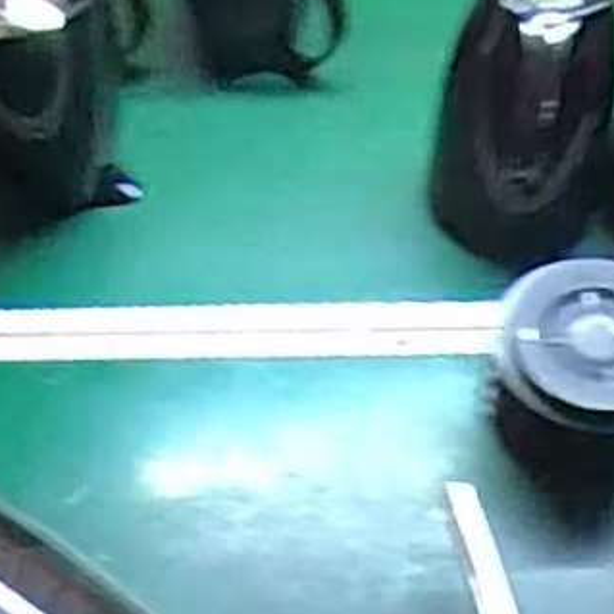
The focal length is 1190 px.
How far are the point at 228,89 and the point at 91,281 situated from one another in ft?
0.665

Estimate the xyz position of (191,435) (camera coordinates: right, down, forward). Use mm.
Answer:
(-77, 86, 787)

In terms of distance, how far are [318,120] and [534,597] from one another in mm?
446

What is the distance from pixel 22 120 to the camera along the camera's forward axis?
0.890 meters

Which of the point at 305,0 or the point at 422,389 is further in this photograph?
the point at 305,0

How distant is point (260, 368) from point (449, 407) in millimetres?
132

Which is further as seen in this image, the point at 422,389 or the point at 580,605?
the point at 422,389

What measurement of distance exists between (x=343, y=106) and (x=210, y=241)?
15.7 cm

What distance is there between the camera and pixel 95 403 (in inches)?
31.54

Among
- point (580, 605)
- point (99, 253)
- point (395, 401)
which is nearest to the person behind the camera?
point (580, 605)

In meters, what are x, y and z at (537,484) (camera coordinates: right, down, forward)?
(0.147, 0.113, 0.759)

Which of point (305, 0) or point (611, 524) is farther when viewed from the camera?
point (305, 0)

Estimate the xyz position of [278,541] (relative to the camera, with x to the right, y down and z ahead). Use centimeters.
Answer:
(-1.8, 14.6, 73.3)

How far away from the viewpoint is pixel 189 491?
755mm

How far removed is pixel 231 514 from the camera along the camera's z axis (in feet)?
2.440

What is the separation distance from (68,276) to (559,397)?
1.371ft

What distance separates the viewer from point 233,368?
32.14 inches

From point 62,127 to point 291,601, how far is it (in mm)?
392

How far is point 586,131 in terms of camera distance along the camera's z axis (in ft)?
2.741

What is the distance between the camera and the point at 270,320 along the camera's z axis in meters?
0.827

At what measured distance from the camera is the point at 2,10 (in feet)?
2.744

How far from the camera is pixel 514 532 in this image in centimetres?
74.0

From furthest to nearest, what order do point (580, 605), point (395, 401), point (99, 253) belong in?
point (99, 253)
point (395, 401)
point (580, 605)
